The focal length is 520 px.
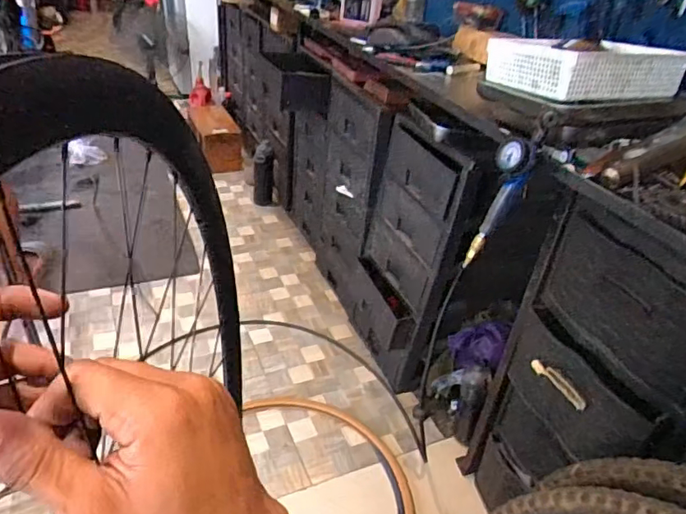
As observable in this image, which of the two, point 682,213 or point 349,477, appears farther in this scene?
point 349,477

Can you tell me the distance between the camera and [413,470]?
53.70 inches

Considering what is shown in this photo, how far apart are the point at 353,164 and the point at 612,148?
0.821m

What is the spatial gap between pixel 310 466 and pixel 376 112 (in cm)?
97.9

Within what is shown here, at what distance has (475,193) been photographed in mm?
1217

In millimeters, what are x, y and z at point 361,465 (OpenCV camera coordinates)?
(49, 544, 1366)

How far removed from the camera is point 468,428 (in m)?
1.385

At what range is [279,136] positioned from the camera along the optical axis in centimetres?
235.6

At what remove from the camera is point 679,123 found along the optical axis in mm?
1053

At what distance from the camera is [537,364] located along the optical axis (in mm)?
975

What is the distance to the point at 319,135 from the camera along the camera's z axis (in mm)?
1943

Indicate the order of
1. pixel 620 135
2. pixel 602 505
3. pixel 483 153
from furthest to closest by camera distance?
pixel 483 153
pixel 620 135
pixel 602 505

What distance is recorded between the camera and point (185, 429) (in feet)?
0.758

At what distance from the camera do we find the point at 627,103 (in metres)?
1.028

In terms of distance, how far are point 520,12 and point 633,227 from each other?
2.747 feet

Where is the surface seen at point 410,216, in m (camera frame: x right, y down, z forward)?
(0.185, -0.112, 1.440)

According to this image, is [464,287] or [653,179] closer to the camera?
[653,179]

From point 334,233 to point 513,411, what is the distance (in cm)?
93.8

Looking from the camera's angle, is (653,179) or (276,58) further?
(276,58)

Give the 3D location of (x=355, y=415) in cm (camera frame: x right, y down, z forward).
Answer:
(3.5, 45.3, 149.7)

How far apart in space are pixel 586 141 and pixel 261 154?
1.613 meters

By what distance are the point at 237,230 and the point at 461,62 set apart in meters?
1.202

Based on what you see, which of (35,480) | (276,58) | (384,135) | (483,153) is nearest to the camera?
(35,480)
